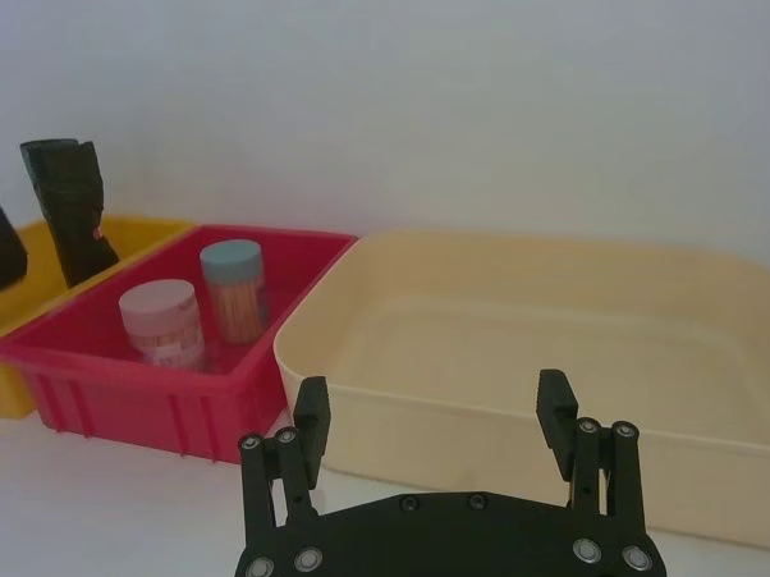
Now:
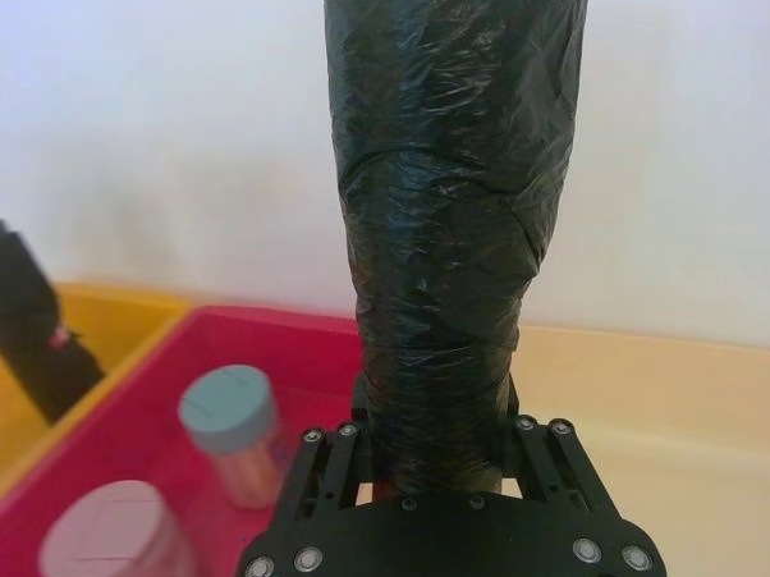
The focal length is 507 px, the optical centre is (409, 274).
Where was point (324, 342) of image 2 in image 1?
[294, 245]
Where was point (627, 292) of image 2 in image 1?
[498, 206]
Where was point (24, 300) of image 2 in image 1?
[84, 192]
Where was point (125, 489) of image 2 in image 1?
[169, 282]
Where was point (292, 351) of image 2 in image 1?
[270, 254]
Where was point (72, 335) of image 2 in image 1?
[103, 236]
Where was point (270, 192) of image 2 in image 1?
[265, 138]
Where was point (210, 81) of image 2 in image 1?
[233, 58]
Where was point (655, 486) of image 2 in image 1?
[516, 333]
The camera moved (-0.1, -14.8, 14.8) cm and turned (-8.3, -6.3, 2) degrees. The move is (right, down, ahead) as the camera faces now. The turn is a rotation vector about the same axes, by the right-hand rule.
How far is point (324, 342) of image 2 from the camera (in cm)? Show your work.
Same point in image 1: (294, 245)
Lens distortion: small
Without the rotation = (294, 245) rotated by (8.3, 6.3, -2) degrees = (348, 174)
Parallax in y = 174 - 342 = -168 px
Pixels from centre = 174 - 274 = -100 px
Depth = (focal length * move down - pixels from centre * move ahead) / parallax = (507 * (-14.8) - (-100) * 14.8) / (-168) = (-7503.6 - (-1480)) / (-168) = -6023.6 / (-168) = 35.9 cm
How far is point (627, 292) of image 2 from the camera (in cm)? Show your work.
Same point in image 1: (498, 206)
Lens distortion: small
Without the rotation = (498, 206) rotated by (8.3, 6.3, -2) degrees = (557, 122)
Parallax in y = 122 - 292 = -170 px
Pixels from centre = 122 - 274 = -152 px
Depth = (focal length * move down - pixels from centre * move ahead) / parallax = (507 * (-14.8) - (-152) * 14.8) / (-170) = (-7503.6 - (-2249.6)) / (-170) = -5254 / (-170) = 30.9 cm
